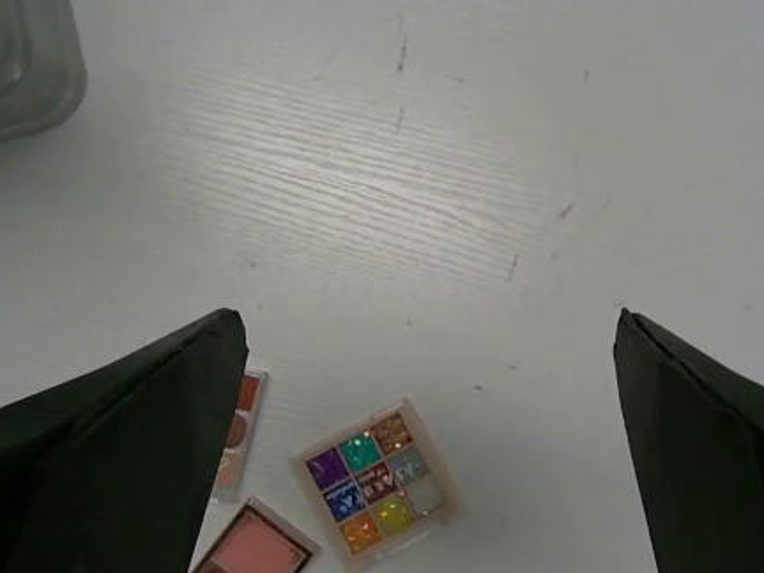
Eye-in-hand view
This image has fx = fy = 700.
To grasp the small square brown palette at <377, 485>, the gripper must open about seventy-one millimetres.
